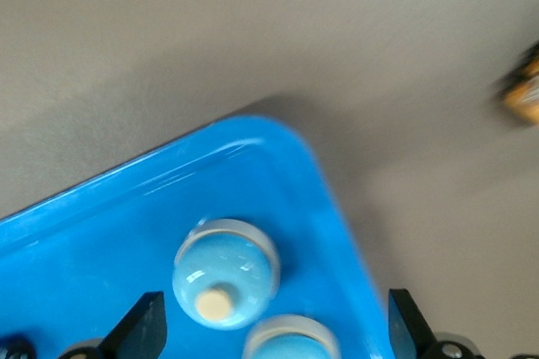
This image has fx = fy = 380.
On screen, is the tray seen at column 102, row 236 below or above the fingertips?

above

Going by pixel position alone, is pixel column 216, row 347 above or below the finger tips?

below

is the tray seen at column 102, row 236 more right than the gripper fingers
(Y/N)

N

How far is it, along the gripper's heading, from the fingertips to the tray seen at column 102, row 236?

0.091 meters

